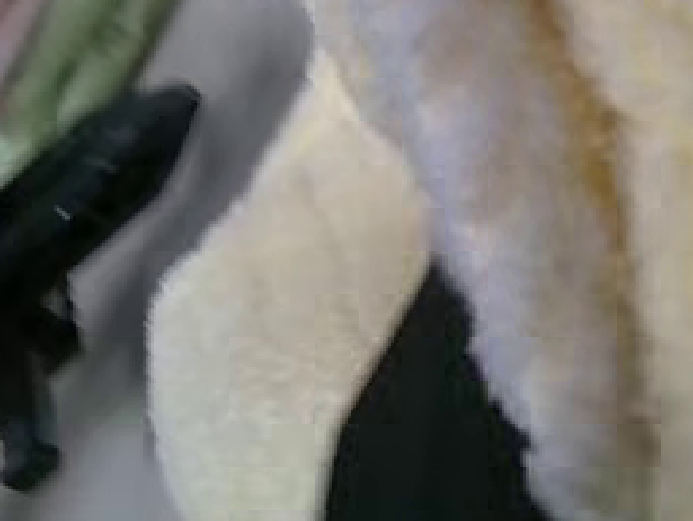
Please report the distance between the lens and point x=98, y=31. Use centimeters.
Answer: Close to 43.0 centimeters.
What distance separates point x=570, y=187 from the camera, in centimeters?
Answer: The camera is 5.9 centimeters from point x=570, y=187.
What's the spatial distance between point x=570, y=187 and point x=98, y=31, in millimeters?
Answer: 397 millimeters or so.
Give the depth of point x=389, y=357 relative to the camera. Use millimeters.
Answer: Depth: 66 millimeters.
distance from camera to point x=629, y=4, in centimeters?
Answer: I'd estimate 5.9 centimeters.
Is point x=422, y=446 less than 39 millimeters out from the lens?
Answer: No
